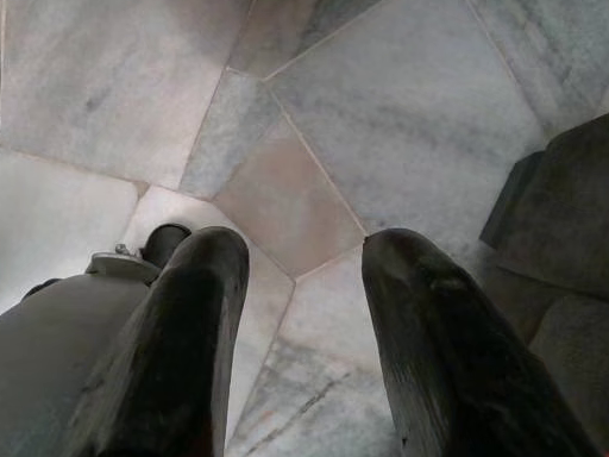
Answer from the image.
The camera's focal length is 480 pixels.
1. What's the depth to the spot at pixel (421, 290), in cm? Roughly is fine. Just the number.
7
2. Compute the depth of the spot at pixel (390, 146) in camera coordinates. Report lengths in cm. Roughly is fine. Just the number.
67
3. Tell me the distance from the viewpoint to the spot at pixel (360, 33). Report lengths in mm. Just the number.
643
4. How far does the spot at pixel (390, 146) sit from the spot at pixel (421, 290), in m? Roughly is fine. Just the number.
0.61
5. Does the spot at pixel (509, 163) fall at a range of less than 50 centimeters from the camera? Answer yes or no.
no
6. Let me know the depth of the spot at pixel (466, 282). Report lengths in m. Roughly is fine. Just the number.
0.07
